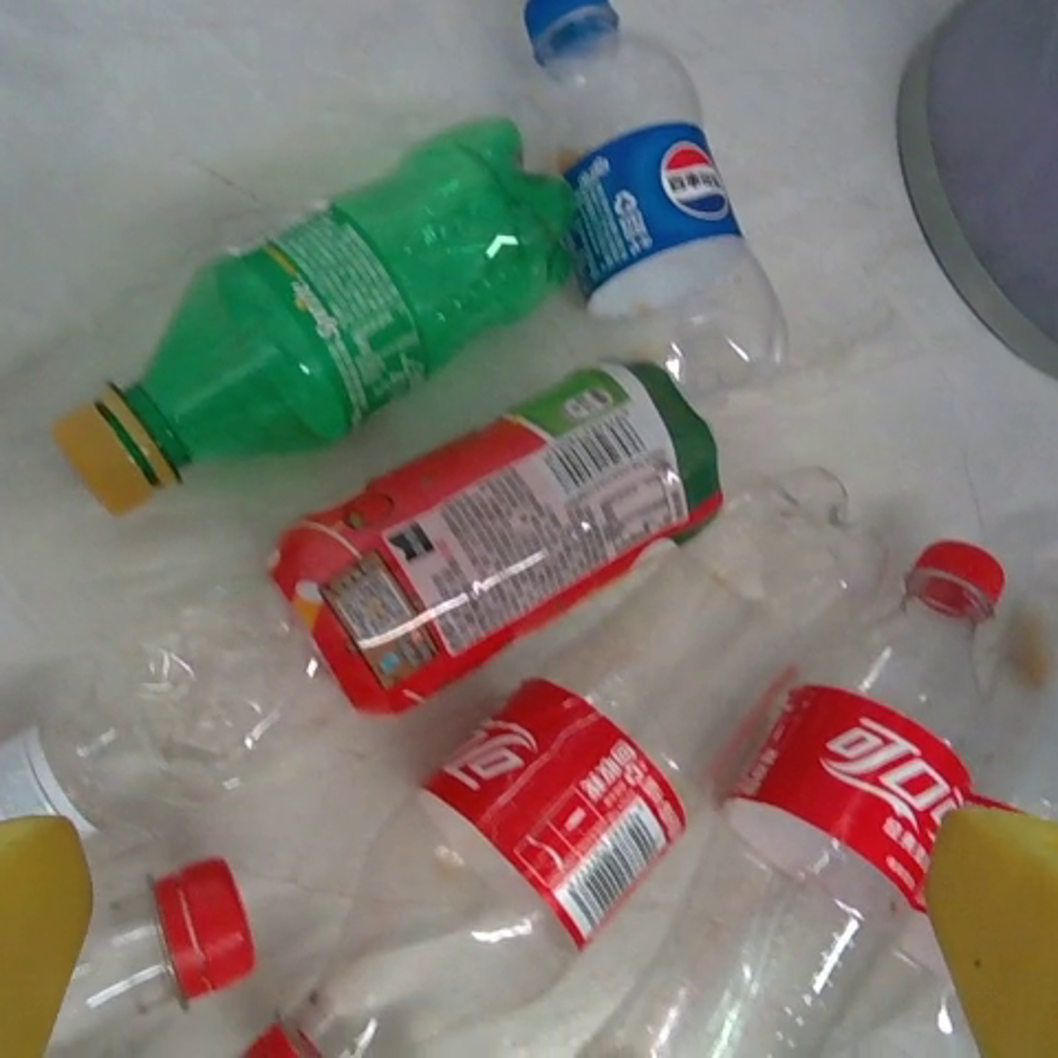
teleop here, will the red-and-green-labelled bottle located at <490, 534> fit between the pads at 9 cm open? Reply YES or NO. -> YES
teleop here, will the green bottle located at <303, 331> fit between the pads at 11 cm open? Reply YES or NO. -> YES
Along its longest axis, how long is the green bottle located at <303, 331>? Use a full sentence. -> In the real world, the longest dimension of the green bottle located at <303, 331> is about 16.2 cm.
